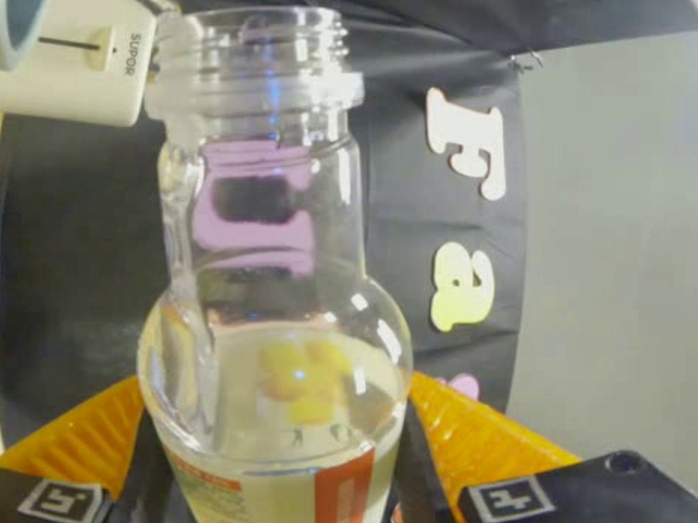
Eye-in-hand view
What's the range from the camera to the spot at pixel (x=616, y=285)? -> It's roughly 157 centimetres from the lens.
What's the length of the vector from the spot at pixel (x=428, y=39) to the spot at pixel (x=616, y=285)? -> Best guess: 115 centimetres.
Work out how far the spot at pixel (x=619, y=380) is from the camera's viewpoint. -> Estimated at 157 centimetres.
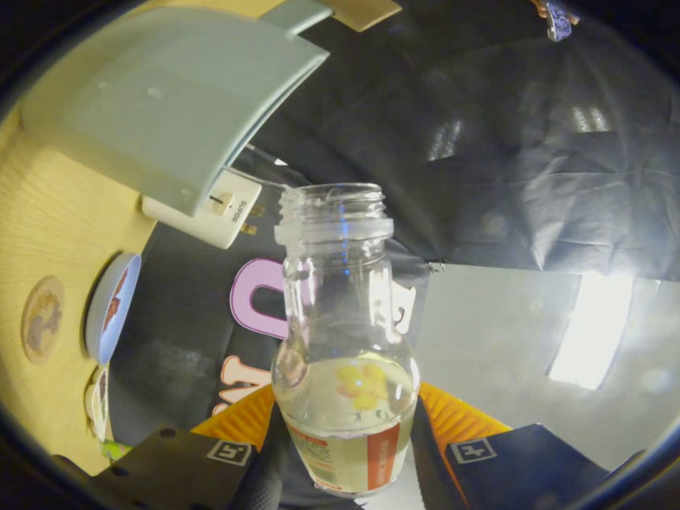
What's the range from the camera to the spot at pixel (x=317, y=384)? -> It's roughly 9 centimetres from the lens.
What's the length of the vector from the spot at pixel (x=317, y=384) to the spot at pixel (x=574, y=313)? -> Best guess: 174 centimetres.
Work out how far the spot at pixel (x=519, y=105) is from the camera's viewpoint. -> Estimated at 43 centimetres.
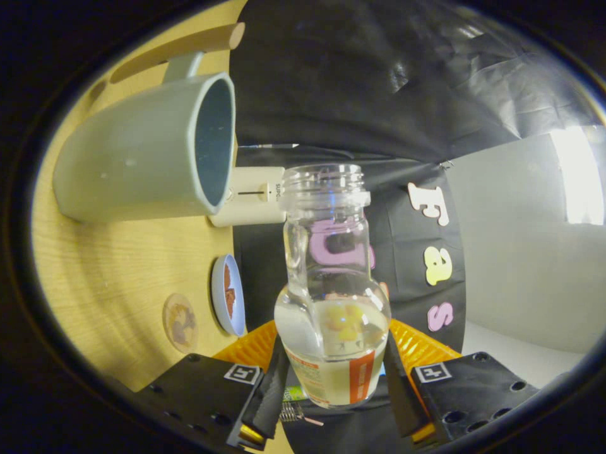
What's the range from the camera to the spot at pixel (x=437, y=170)? -> It's roughly 131 centimetres from the lens.
What's the length of the vector from the spot at pixel (x=366, y=321) to the spot at pixel (x=169, y=233)? -> Best guess: 25 centimetres.
Work out how far the spot at pixel (x=317, y=137) is from the camera's viewpoint. -> Estimated at 93 centimetres.
